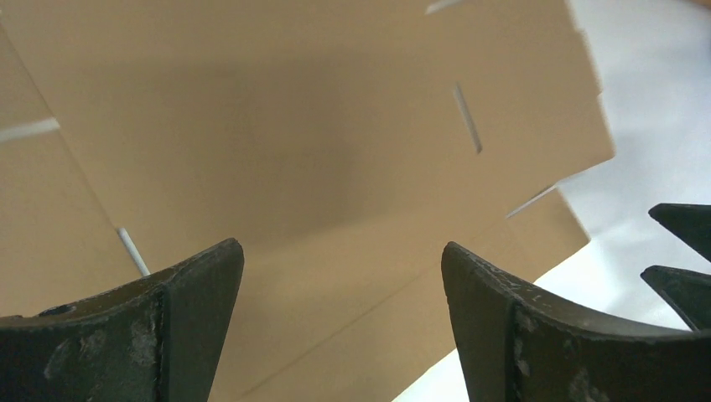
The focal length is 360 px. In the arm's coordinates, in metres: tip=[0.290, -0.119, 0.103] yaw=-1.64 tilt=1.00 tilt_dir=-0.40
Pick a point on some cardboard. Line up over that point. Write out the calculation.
Cardboard: pixel (265, 126)
Going straight down, the gripper lands at: (280, 234)
Gap right in the picture ≈ -0.011 m
Gap up in the picture ≈ 0.068 m
Picture right, in the arm's axes = (cos(yaw), sin(yaw)) = (cos(-1.64), sin(-1.64)) = (-0.069, -0.998)
Picture up, in the arm's axes = (-sin(yaw), cos(yaw)) = (0.998, -0.069)
Move = gap right × picture right + gap up × picture up = -0.011 × (-0.069, -0.998) + 0.068 × (0.998, -0.069) = (0.069, 0.006) m
Goal = tip + move = (0.290, -0.119) + (0.069, 0.006) = (0.359, -0.113) m
Distance to move = √(0.069² + 0.006²) = 0.069 m
Lined up before moving (within 0.02 m)? 0.069 ≥ 0.02, so no
